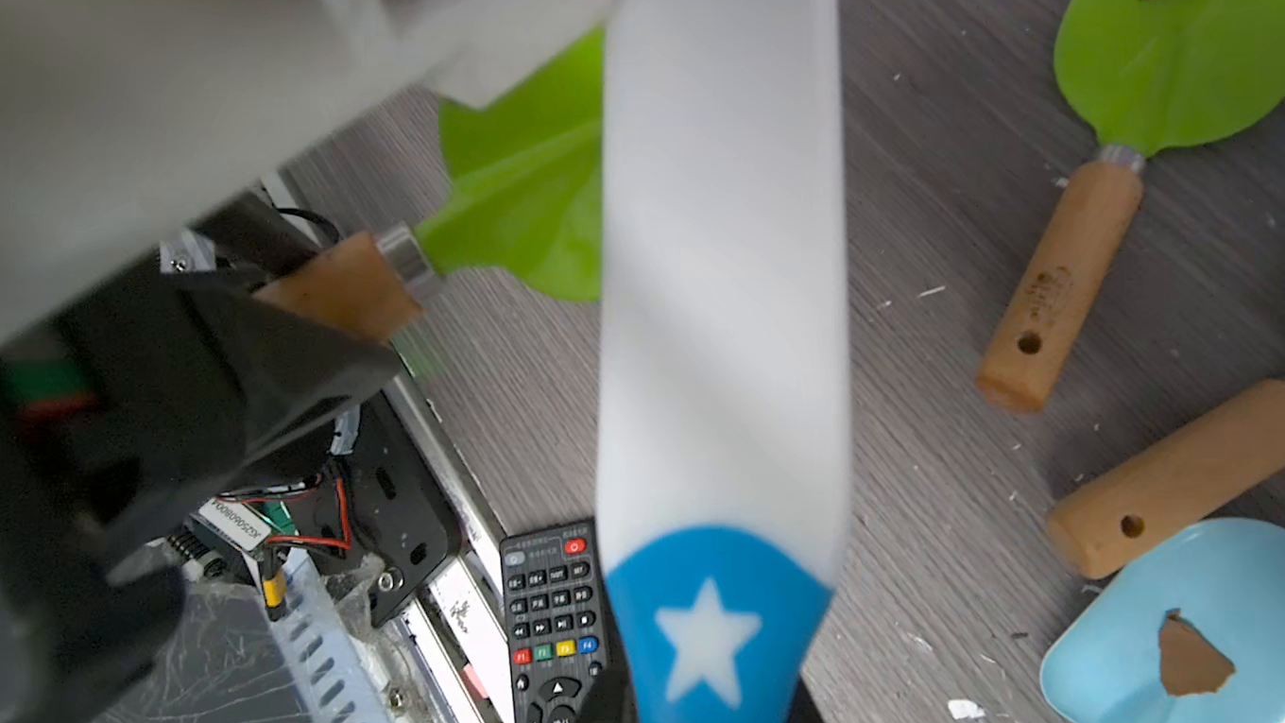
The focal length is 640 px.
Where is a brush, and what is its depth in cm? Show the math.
Location: (723, 206)
Endpoints: (599, 395), (849, 395)
Apparent span = 849 - 599 = 250 px
True span ≈ 3.1 cm
Distance = focal length * true span / apparent span = 640 * 3.1 / 250 = 7.9 cm
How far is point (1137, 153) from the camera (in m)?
0.208
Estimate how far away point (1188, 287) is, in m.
0.213
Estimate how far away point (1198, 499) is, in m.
0.182
